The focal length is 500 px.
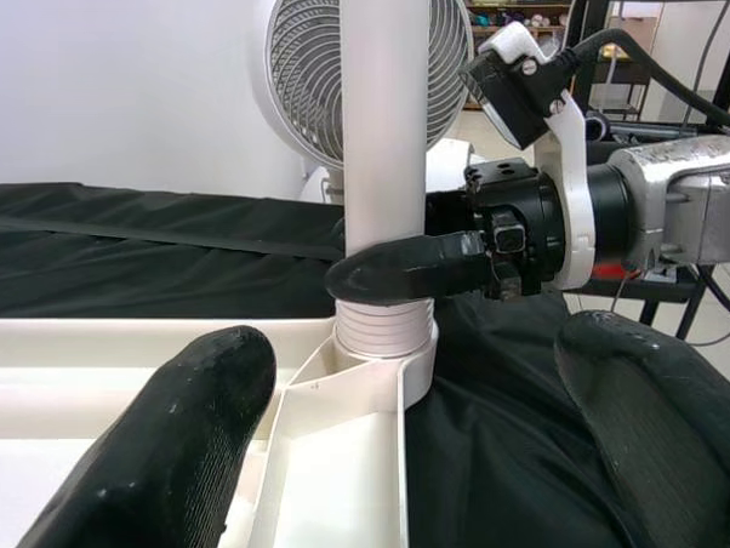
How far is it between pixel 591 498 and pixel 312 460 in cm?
13.3

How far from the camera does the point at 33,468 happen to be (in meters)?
0.233

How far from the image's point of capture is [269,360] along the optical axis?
0.101 meters

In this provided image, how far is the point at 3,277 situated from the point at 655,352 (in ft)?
1.451

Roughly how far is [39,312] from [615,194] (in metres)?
0.361

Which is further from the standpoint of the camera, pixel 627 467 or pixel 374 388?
pixel 374 388

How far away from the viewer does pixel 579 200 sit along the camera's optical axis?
218 mm

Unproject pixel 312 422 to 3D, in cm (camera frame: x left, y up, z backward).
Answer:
(2.6, -7.3, -24.3)

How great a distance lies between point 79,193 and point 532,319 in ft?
1.527

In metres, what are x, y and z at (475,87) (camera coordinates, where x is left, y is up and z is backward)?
(-0.048, 0.080, -0.211)

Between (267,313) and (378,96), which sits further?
(267,313)

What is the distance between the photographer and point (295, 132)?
0.583 m

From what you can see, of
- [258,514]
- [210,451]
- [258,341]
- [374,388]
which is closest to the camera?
[210,451]

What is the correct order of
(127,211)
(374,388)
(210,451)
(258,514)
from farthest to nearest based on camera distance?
(127,211) → (374,388) → (258,514) → (210,451)

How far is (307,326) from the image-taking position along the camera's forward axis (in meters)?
0.284

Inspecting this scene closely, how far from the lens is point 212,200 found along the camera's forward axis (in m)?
0.507

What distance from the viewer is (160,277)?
37.1 cm

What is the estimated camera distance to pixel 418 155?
228 millimetres

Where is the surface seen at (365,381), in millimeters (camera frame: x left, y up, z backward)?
(0, -54, -248)

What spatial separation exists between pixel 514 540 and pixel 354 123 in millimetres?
196

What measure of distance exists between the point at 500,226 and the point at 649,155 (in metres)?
0.075

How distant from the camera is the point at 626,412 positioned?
7.8 centimetres

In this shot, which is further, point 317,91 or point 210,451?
point 317,91
